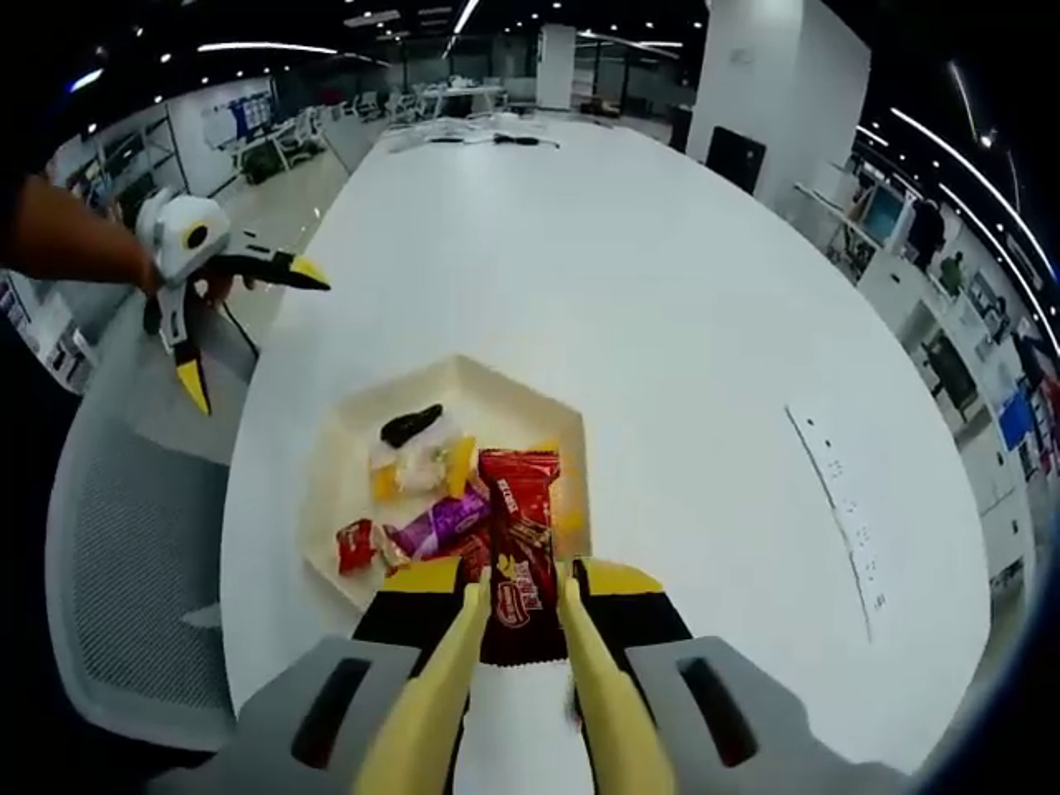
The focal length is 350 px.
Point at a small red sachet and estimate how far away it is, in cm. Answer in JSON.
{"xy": [353, 544], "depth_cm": 19.7}
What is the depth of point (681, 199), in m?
0.651
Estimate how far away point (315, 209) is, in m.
2.462
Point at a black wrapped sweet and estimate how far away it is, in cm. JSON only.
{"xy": [411, 426], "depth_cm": 25.3}
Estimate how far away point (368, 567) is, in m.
0.205
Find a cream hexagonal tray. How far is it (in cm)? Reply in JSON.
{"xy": [332, 482], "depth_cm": 23.2}
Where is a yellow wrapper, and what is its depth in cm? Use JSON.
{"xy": [423, 469], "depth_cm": 23.3}
